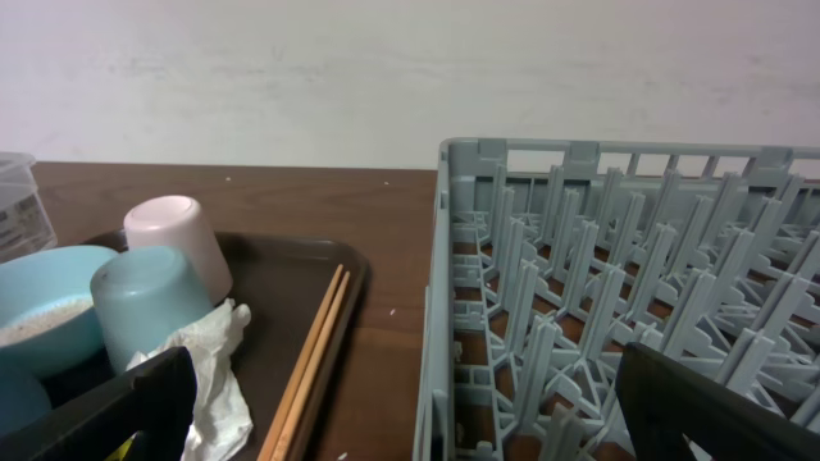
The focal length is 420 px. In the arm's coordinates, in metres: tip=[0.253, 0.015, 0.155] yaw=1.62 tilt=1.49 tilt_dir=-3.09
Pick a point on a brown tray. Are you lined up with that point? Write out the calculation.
Brown tray: at (283, 268)
Where the gripper would land if it went straight down: below the image
Offset right in the image ≈ -0.123 m
Offset up in the image ≈ 0.266 m
Image right, in the arm's axes = (cos(yaw), sin(yaw)) = (cos(1.62), sin(1.62)) = (-0.049, 0.999)
Image up, in the arm's axes = (-sin(yaw), cos(yaw)) = (-0.999, -0.049)
Move = offset right × image right + offset up × image up = -0.123 × (-0.049, 0.999) + 0.266 × (-0.999, -0.049) = (-0.260, -0.136) m
New position = tip + move = (0.253, 0.015) + (-0.260, -0.136) = (-0.007, -0.121) m
Distance to move = √((-0.260)² + (-0.136)²) = 0.293 m
Lined up (within 0.02 m)? 0.293 ≥ 0.02, so no
